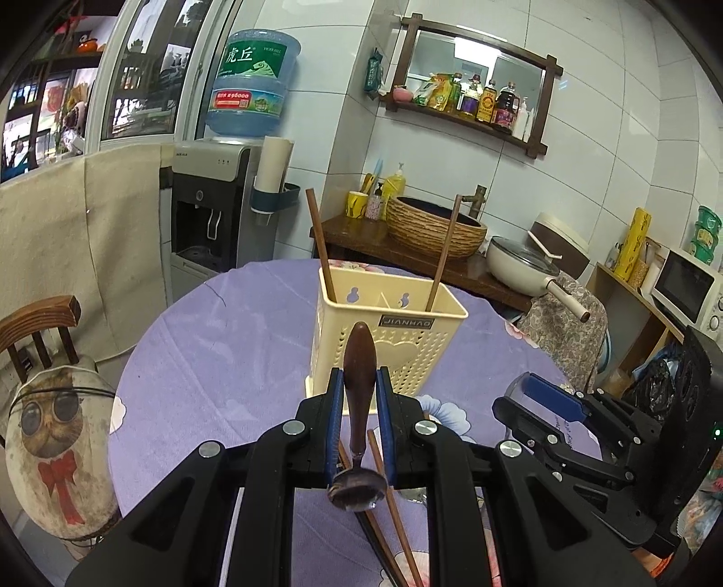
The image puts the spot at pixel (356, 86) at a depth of 0.757 m.
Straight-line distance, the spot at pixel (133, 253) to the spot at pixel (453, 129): 1.370 m.
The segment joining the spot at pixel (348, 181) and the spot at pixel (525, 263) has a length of 0.765 m.
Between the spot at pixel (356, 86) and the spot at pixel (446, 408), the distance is 1.007 m.
